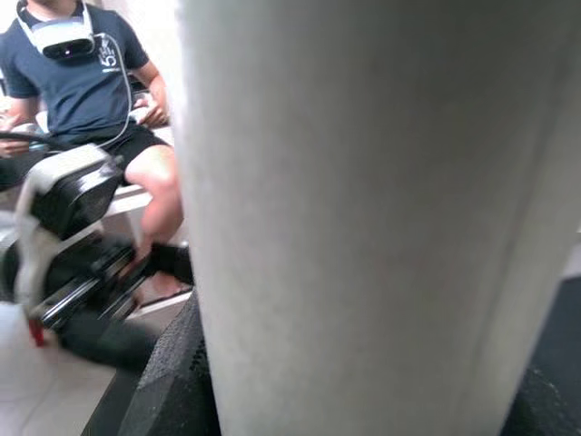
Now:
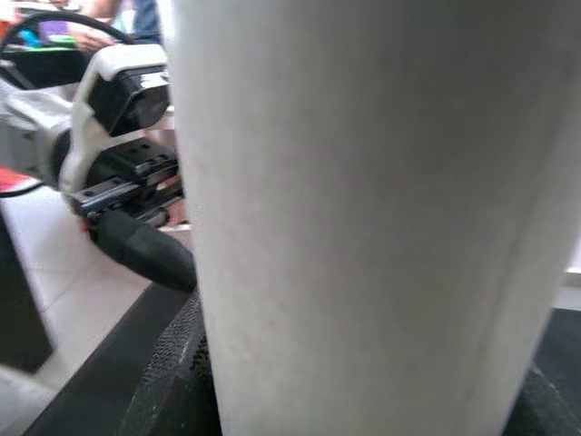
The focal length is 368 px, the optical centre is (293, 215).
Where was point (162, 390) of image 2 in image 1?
on the gripper
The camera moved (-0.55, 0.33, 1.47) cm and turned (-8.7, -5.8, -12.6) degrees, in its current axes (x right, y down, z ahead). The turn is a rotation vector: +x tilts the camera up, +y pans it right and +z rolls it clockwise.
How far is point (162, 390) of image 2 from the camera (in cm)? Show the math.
Same point in image 1: it moves with the camera, so can't triangulate
Estimated depth: about 6.1 cm
